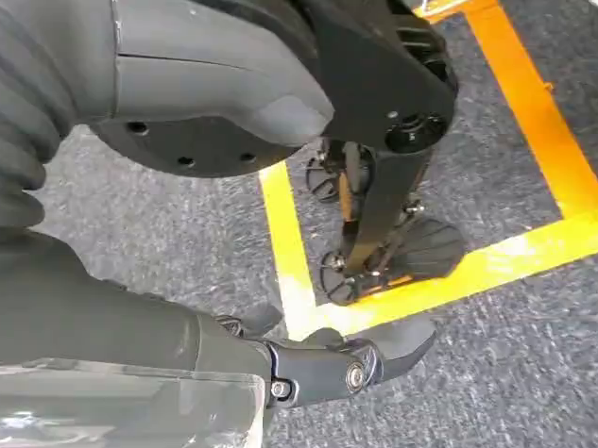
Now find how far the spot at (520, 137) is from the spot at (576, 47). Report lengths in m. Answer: 0.184 metres
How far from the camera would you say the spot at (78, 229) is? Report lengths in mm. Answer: 1069 millimetres
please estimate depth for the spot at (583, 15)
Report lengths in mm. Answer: 665 millimetres
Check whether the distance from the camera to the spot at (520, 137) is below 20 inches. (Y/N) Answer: N
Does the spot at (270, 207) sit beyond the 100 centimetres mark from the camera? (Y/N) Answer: N
